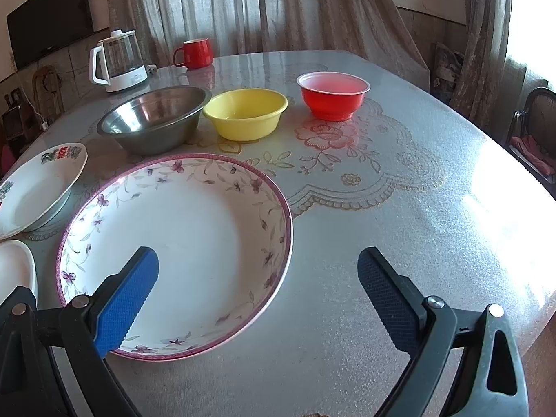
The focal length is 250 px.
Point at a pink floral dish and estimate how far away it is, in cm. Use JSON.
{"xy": [214, 218], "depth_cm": 21.9}
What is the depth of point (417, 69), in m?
1.583
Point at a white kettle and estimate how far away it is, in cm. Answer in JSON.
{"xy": [121, 64], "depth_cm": 57.5}
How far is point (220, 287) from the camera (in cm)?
16.5
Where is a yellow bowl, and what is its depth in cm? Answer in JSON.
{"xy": [253, 119], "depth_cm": 29.2}
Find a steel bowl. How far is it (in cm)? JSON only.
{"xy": [167, 128], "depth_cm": 28.0}
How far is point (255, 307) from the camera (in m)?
0.138
